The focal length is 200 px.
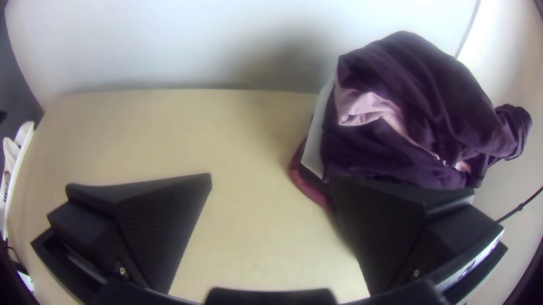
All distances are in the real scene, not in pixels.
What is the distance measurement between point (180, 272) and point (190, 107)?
315 millimetres

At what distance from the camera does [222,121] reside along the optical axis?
0.365 meters

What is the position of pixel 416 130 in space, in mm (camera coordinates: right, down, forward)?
(150, 1, 162)

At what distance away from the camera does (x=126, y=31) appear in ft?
1.271

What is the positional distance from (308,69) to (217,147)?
335 mm

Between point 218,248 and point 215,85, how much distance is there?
1.516 ft

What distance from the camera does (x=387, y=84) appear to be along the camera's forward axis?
0.173 meters

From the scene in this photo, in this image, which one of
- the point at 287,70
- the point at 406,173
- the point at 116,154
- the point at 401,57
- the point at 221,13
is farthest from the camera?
the point at 287,70

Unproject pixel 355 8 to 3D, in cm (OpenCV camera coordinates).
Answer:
(19.7, -28.6, 36.4)

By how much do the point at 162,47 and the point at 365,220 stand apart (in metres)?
0.582

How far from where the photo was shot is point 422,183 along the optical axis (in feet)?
0.464

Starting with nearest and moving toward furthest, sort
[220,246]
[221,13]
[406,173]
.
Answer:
1. [406,173]
2. [220,246]
3. [221,13]

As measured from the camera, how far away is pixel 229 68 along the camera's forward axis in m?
0.516

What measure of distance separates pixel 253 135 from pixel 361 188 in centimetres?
28.3

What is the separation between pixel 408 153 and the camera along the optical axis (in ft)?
0.532

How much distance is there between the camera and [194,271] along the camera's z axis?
0.643 feet

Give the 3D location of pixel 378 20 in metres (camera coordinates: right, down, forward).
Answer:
(0.264, -0.272, 0.376)

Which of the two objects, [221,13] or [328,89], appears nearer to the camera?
[328,89]

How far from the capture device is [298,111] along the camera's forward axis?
0.390 metres

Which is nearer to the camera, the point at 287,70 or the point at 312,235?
the point at 312,235

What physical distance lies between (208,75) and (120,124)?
287 mm

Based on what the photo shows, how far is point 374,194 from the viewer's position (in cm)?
6.5

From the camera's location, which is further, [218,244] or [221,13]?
[221,13]
